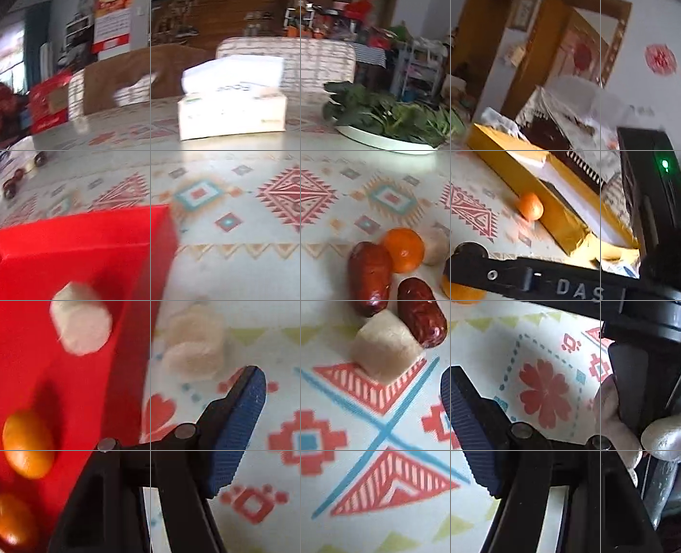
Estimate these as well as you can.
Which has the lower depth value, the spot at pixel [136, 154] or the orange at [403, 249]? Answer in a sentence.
That would be the orange at [403, 249].
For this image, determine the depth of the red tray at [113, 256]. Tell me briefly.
Roughly 0.177 metres.
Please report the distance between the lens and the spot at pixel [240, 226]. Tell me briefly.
About 0.222 metres from the camera.
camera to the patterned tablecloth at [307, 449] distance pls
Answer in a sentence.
It's roughly 0.123 metres from the lens.
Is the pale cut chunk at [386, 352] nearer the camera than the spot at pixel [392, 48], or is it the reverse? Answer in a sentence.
The closer one is the pale cut chunk at [386, 352].
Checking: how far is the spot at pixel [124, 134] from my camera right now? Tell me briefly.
Close to 0.341 metres.
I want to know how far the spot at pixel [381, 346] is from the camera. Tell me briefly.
Depth: 0.144 metres.
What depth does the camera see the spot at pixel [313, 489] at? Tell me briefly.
Maybe 0.110 metres.
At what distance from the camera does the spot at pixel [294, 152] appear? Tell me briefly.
Somewhere near 0.325 metres.
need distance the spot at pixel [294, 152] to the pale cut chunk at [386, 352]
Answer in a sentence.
My estimate is 0.270 metres.
